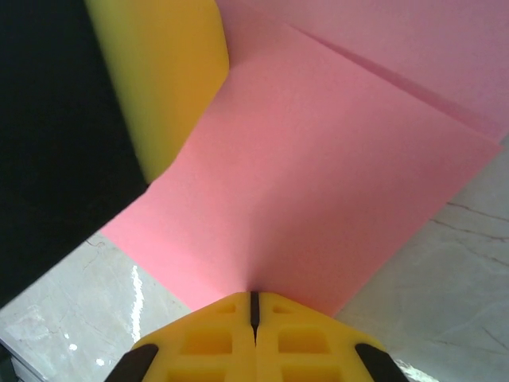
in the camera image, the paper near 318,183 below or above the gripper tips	above
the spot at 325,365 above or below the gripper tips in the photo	below
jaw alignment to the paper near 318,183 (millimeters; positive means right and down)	(14, -43)
